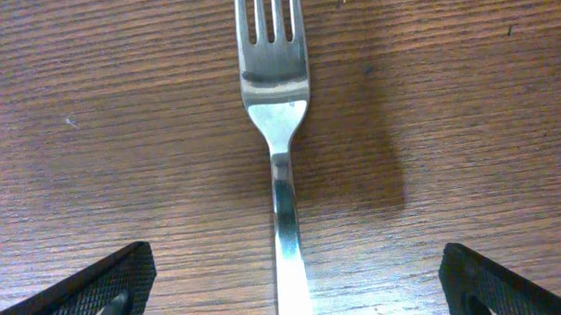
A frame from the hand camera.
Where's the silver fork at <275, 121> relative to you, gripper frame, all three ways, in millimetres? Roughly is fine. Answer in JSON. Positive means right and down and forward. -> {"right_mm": -7, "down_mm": -33, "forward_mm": 35}
